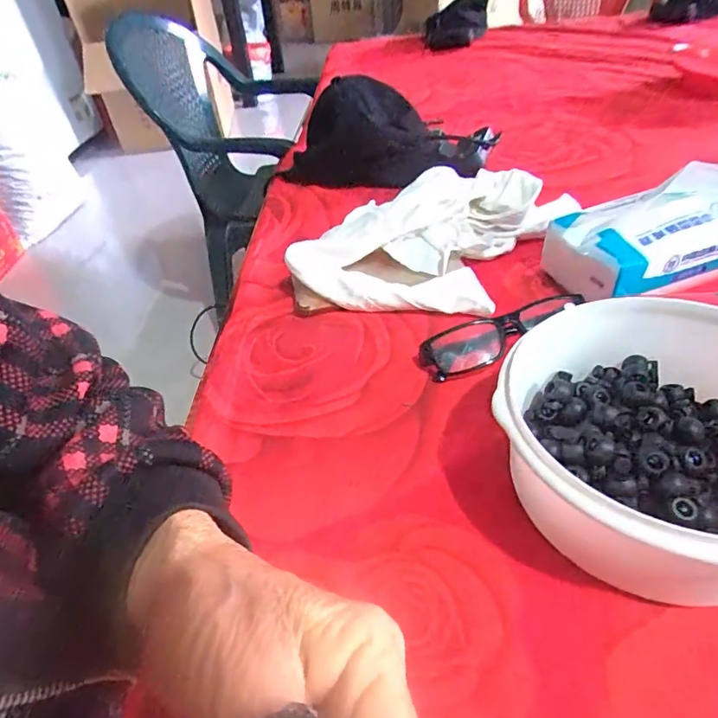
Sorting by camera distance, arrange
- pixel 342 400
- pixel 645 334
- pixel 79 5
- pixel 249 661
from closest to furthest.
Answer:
pixel 249 661 < pixel 645 334 < pixel 342 400 < pixel 79 5

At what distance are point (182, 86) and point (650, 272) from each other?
102.7 cm

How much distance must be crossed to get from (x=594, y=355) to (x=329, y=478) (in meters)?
0.191

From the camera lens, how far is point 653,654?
0.225 metres

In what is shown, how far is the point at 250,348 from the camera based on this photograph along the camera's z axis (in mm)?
420

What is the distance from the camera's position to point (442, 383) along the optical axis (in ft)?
1.216

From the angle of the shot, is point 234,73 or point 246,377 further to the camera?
point 234,73

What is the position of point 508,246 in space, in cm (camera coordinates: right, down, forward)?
(14.7, -11.1, 49.2)

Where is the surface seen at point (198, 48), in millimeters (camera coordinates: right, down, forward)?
(-372, -722, 1156)

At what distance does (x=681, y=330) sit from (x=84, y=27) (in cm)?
247.0

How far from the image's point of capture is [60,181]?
1.763m

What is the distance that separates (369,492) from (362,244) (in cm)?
25.3

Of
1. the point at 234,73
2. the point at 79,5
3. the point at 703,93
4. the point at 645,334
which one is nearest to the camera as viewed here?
the point at 645,334

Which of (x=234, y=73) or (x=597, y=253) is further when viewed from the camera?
(x=234, y=73)

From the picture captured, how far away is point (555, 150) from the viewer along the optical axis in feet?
2.379

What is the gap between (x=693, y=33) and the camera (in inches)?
53.88

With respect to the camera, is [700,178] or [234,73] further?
[234,73]

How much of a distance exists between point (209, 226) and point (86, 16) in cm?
153.5

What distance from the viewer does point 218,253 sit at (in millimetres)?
1132

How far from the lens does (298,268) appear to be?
451 mm

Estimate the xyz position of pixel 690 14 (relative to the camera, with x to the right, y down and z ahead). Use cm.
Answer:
(93.8, -97.5, 140.9)

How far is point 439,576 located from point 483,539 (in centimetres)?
3.3

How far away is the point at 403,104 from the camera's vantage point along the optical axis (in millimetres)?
675
